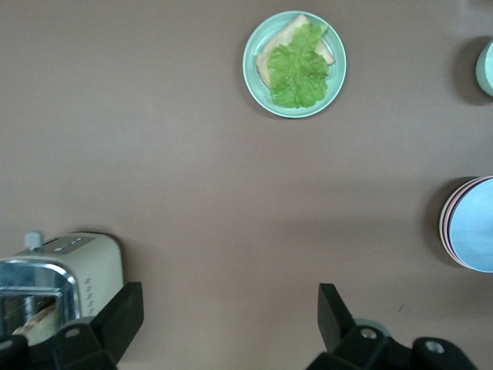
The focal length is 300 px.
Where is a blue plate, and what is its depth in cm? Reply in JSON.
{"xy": [273, 25], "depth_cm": 56.6}
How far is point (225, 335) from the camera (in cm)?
65.8
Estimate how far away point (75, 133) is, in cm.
60.5
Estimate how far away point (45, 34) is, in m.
0.582
